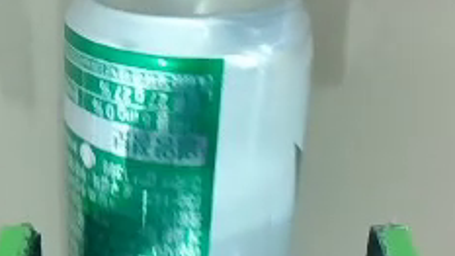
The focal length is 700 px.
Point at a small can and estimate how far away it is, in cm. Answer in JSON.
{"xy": [184, 63], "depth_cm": 12.3}
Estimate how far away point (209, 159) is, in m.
0.128
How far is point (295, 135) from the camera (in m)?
0.138
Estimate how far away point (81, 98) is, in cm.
13.4
